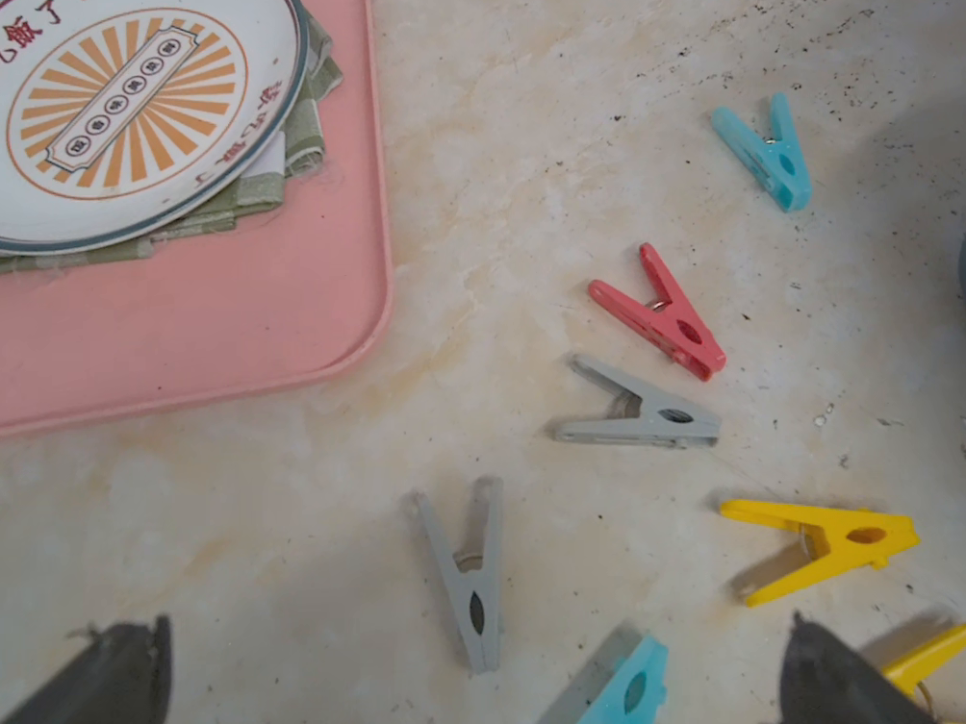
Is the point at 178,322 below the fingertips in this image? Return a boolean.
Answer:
false
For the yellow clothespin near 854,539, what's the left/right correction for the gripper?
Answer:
right by 13.1 centimeters
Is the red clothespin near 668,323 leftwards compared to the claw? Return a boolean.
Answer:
false
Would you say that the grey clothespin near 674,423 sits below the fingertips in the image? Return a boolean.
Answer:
false
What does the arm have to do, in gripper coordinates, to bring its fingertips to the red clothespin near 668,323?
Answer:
right by 8.4 centimeters, then down by 3.6 centimeters, then forward by 14.3 centimeters
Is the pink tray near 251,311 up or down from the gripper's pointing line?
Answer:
down
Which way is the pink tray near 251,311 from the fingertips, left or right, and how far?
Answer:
left by 8.1 centimeters
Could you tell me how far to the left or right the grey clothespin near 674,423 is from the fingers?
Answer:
right by 8.0 centimeters
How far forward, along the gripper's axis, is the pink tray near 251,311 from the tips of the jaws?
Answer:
17.7 centimeters
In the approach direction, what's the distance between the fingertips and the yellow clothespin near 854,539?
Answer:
8.5 centimeters
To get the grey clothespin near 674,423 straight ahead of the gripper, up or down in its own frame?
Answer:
down
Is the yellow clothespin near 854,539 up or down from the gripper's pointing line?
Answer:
down
